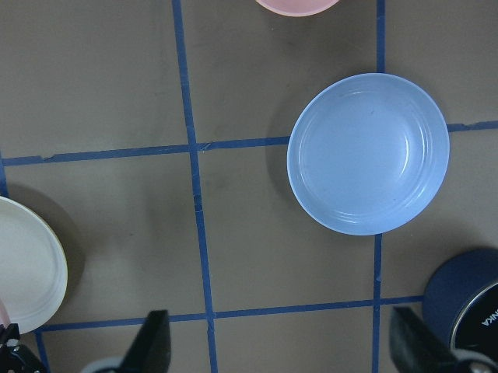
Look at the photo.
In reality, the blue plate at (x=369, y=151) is 0.200m wide.
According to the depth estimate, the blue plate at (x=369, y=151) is 0.462m from the camera.
